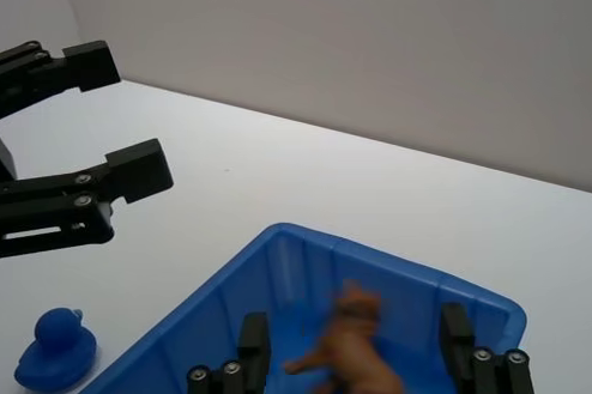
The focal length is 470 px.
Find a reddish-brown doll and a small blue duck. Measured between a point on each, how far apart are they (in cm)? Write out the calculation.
Reddish-brown doll: pixel (355, 368), depth ≈ 27.8 cm
Small blue duck: pixel (56, 352), depth ≈ 31.1 cm
Difference across the image ≈ 19.7 cm
Depth difference = 31.1 - 27.8 = 3.3 cm
Straight-line distance = sqrt(difference across the image^2 + depth difference^2) = sqrt(19.7^2 + 3.3^2) = 20.0 cm
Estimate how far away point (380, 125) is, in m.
0.580
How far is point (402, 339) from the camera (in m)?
0.322
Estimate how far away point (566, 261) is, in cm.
39.6
